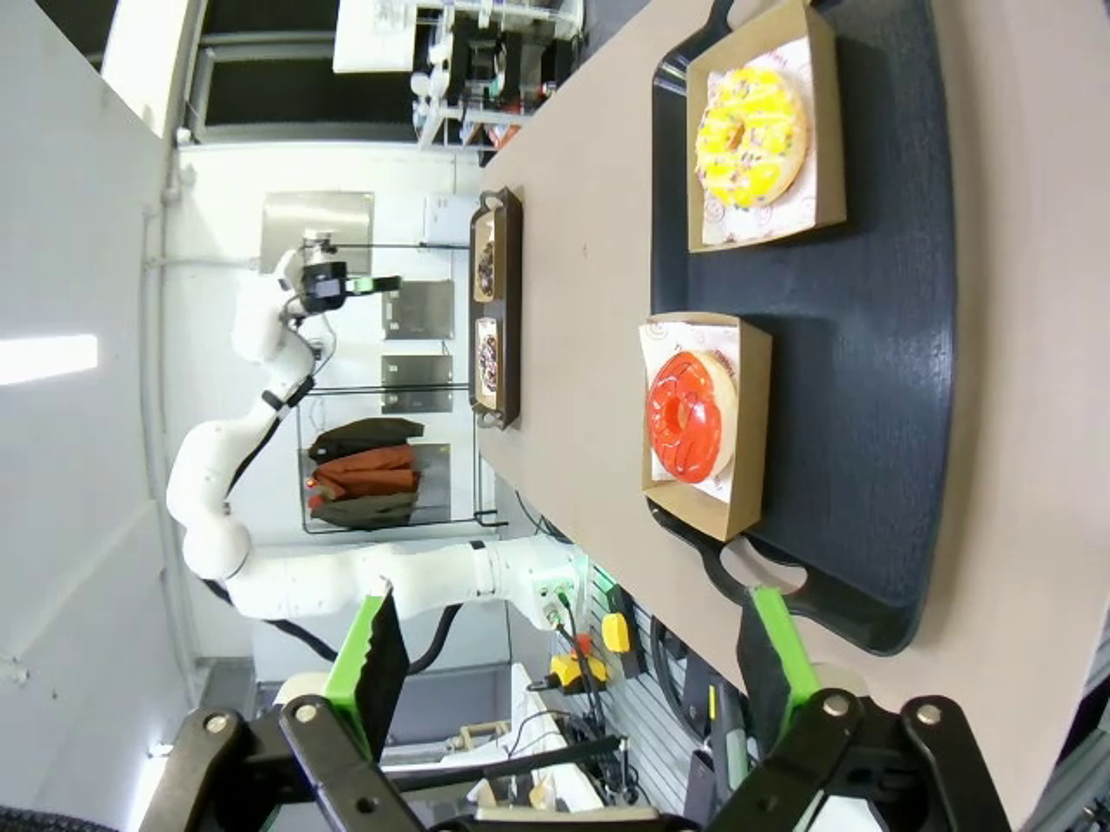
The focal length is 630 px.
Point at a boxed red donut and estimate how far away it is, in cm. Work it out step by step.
Position in the image: (706, 363)
Opposite edges: (705, 314), (705, 533)
Apparent size = 533 - 314 = 219 px
True size ~ 15.1 cm
Depth = focal length * true size / apparent size = 630 * 15.1 / 219 = 43.4 cm
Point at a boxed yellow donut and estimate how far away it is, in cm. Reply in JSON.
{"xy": [765, 151], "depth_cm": 33.5}
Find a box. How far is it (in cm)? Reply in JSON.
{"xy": [722, 520], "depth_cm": 41.1}
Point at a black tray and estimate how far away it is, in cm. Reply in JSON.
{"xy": [854, 299], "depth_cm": 31.9}
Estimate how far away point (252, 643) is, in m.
4.11
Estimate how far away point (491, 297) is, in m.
1.00
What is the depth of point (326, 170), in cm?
397.5
